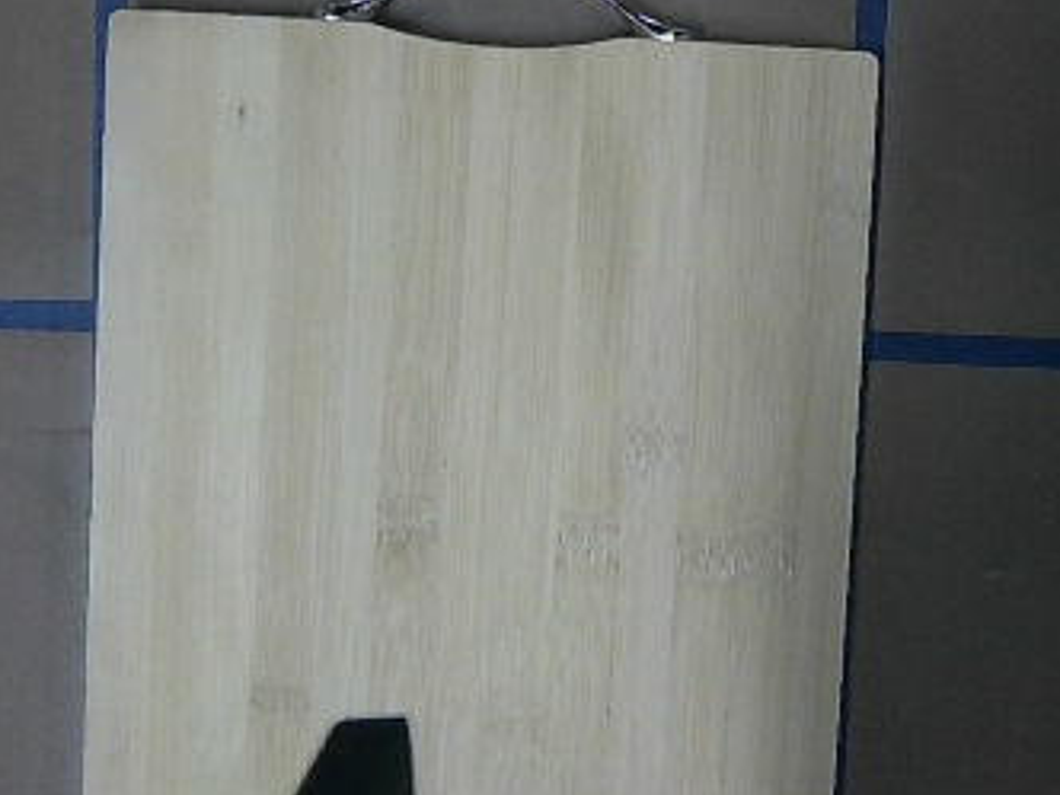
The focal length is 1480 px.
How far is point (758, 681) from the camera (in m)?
0.48
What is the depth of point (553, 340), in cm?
47.3
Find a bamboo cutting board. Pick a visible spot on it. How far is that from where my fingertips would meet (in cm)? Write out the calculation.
Where the fingertips would meet: at (851, 754), depth ≈ 16.0 cm
Bamboo cutting board: at (474, 474), depth ≈ 47.5 cm
Forward = object depth - fingertip depth = 47.5 - 16.0 = 31.5 cm
Right of the fingertips ≈ -9.7 cm
Down from the fingertips ≈ 2.3 cm
Total distance = sqrt(forward^2 + right^2 + down^2) = sqrt(31.5^2 + (-9.7)^2 + 2.3^2) = 33.0 cm
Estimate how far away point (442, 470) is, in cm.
47.5
